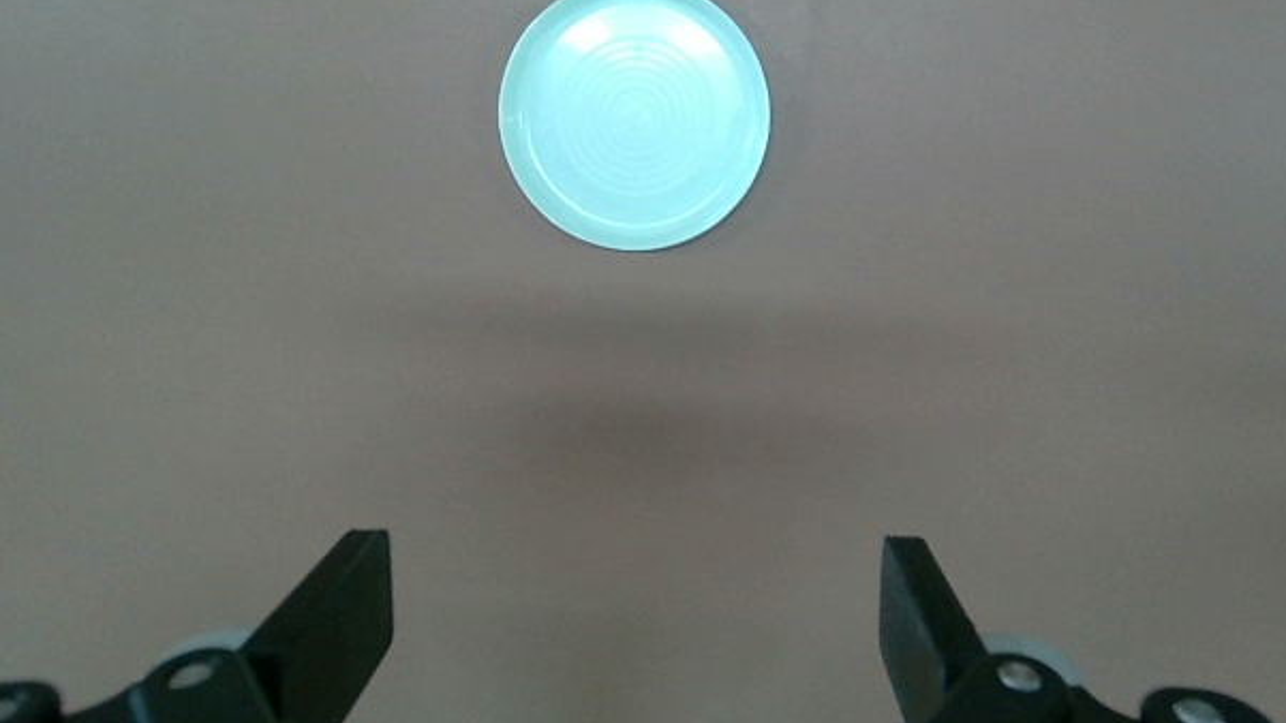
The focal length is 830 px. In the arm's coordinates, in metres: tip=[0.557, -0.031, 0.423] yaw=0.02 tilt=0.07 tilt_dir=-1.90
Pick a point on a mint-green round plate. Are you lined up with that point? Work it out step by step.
Mint-green round plate: pixel (634, 97)
Spot straight below the gripper: (690, 237)
Gap right in the picture: about -0.037 m
Gap up in the picture: about 0.099 m
Picture right, in the arm's axes = (cos(yaw), sin(yaw)) = (cos(0.02), sin(0.02)) = (1.000, 0.020)
Picture up, in the arm's axes = (-sin(yaw), cos(yaw)) = (-0.020, 1.000)
Move = gap right * picture right + gap up * picture up = -0.037 * (1.000, 0.020) + 0.099 * (-0.020, 1.000) = (-0.039, 0.098) m
Goal = tip + move = (0.557, -0.031) + (-0.039, 0.098) = (0.518, 0.067) m
Distance to move = sqrt((-0.039)^2 + 0.098^2) = 0.105 m
Lined up (within 0.02 m)? 0.105 >= 0.02, so no
